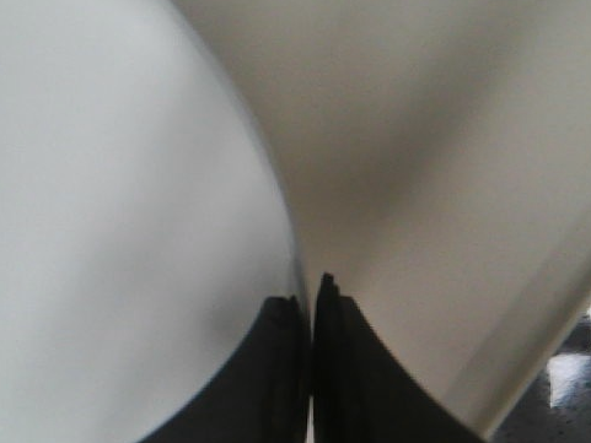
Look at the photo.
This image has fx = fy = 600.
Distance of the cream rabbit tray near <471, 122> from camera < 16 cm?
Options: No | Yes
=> No
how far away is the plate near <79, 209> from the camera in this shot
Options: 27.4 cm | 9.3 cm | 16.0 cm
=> 16.0 cm
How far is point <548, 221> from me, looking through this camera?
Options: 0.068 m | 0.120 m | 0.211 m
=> 0.211 m
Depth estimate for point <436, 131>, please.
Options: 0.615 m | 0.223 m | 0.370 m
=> 0.223 m
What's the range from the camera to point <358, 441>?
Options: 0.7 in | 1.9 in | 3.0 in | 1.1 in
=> 3.0 in
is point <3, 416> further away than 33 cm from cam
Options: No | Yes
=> No
